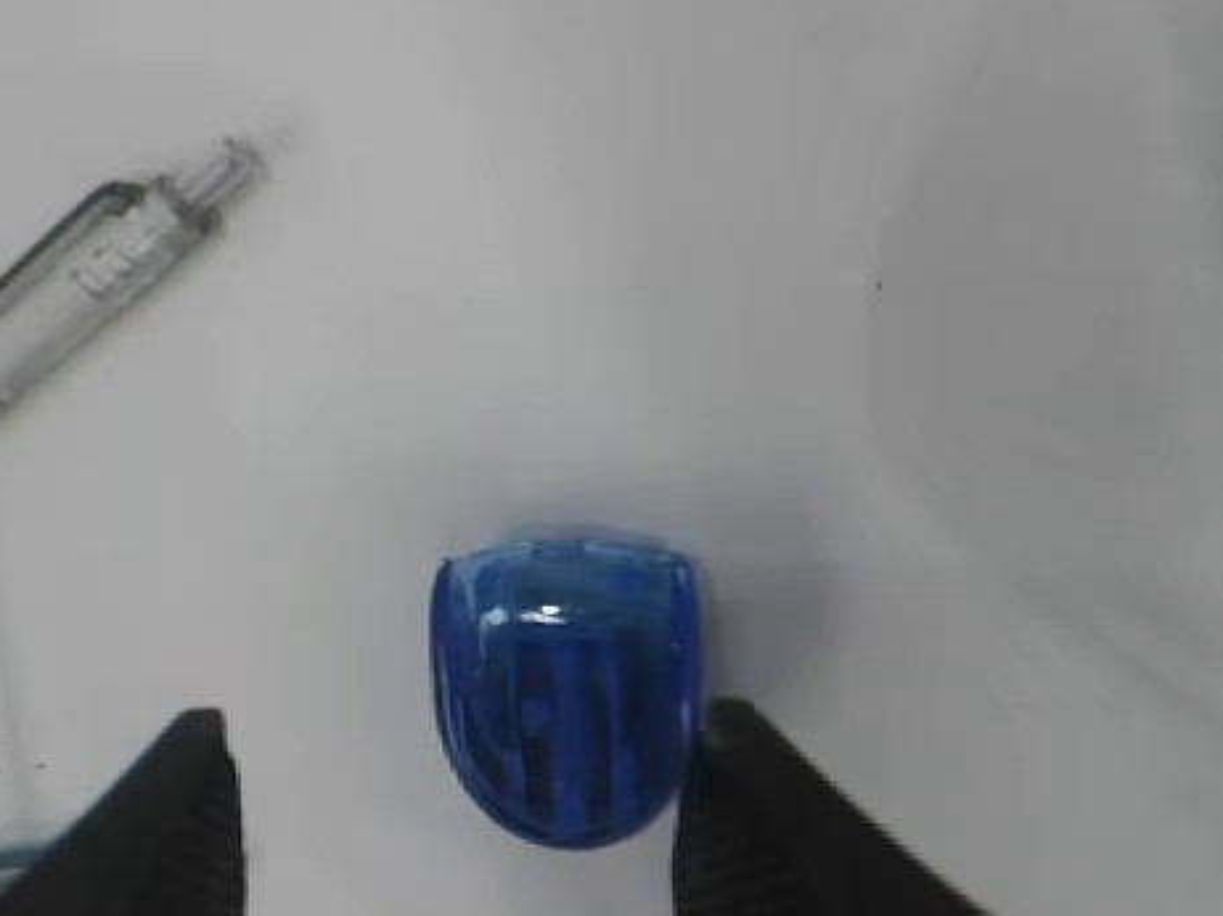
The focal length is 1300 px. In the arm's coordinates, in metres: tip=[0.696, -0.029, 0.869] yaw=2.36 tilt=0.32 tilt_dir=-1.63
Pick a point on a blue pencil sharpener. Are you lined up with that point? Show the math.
Blue pencil sharpener: pixel (559, 639)
Going straight down, the gripper lands at: (530, 579)
Gap right in the image ≈ 0.005 m
Gap up in the image ≈ -0.008 m
Image right, in the arm's axes = (cos(yaw), sin(yaw)) = (cos(2.36), sin(2.36)) = (-0.710, 0.704)
Image up, in the arm's axes = (-sin(yaw), cos(yaw)) = (-0.704, -0.710)
Move = gap right · image right + gap up · image up = 0.005 · (-0.710, 0.704) + (-0.008) · (-0.704, -0.710) = (0.002, 0.009) m
New position = tip + move = (0.696, -0.029) + (0.002, 0.009) = (0.698, -0.020) m
Length of the move = √(0.002² + 0.009²) = 0.009 m
Lined up (within 0.02 m)? 0.009 < 0.02, so yes
